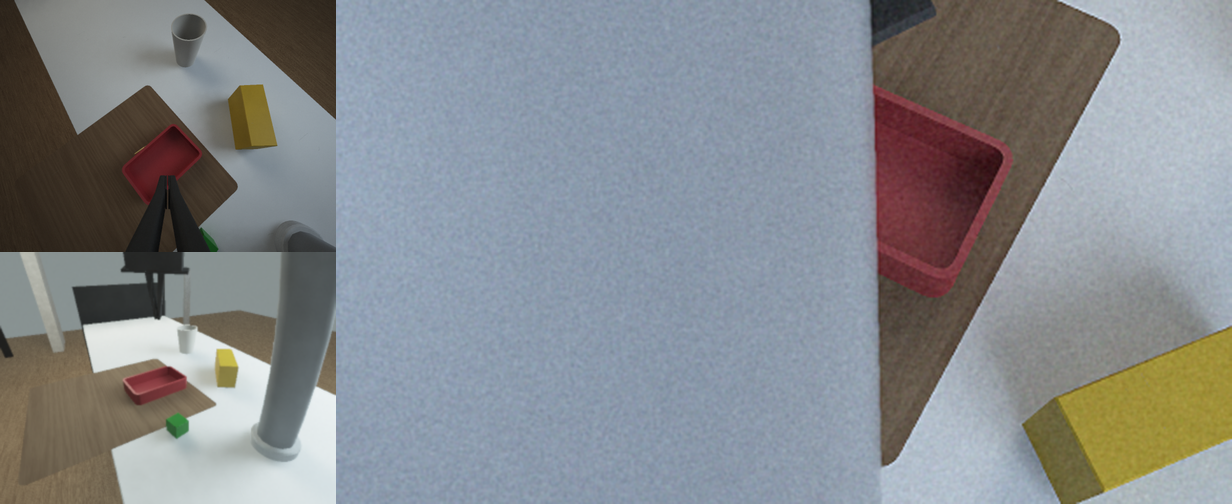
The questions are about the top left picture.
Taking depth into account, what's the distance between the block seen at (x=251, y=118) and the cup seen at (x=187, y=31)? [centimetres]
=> 28
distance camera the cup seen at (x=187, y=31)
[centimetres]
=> 36
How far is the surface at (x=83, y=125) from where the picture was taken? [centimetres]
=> 37
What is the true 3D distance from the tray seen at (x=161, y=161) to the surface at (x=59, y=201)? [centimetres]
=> 26
